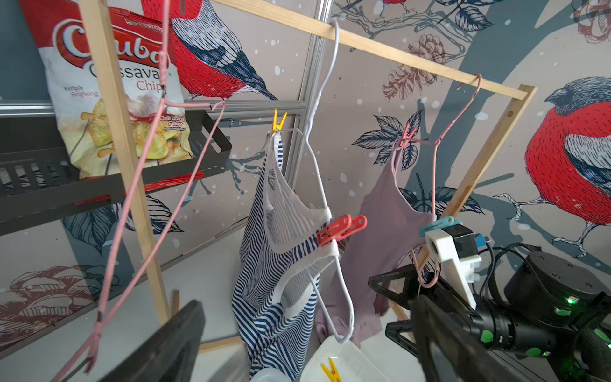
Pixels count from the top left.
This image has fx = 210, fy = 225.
What's the depth of the spot at pixel <65, 115> in this frame?
1: 70 mm
2: 300 mm
3: 144 mm
4: 622 mm

2

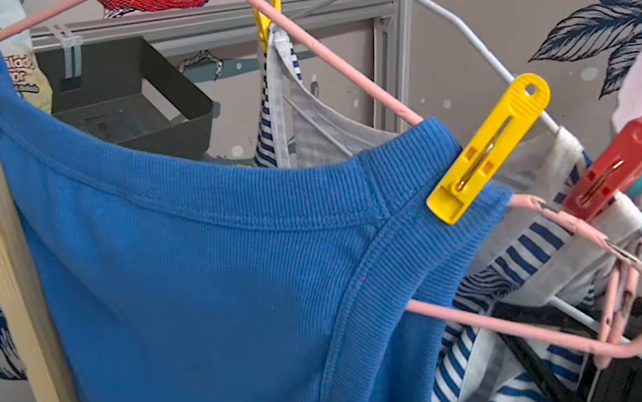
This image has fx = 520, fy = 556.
What's the depth of the spot at pixel <623, 272> in this frame?
1: 90 mm
2: 218 mm
3: 140 mm

2

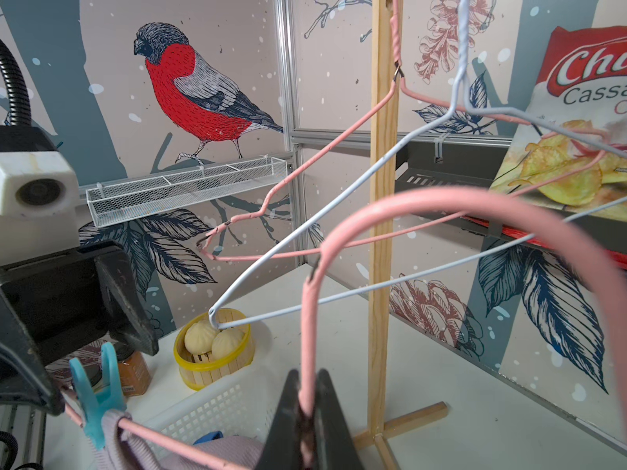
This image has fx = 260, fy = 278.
What's the depth of the spot at pixel <304, 54> in this frame?
1: 714 mm
2: 405 mm

1

